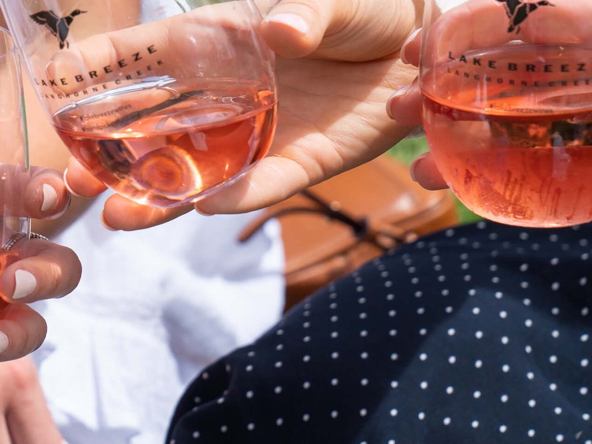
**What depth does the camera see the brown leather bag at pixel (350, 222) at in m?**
about 0.917 meters

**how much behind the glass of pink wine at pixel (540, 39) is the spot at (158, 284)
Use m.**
about 0.235 meters

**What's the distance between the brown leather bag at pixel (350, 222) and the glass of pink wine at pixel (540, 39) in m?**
about 0.375 meters

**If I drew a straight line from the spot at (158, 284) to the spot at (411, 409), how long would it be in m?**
about 0.142 meters

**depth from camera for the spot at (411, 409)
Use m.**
about 0.681 meters

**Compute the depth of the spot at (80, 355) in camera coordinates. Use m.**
about 0.757 meters

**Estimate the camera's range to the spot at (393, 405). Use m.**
about 0.683 meters

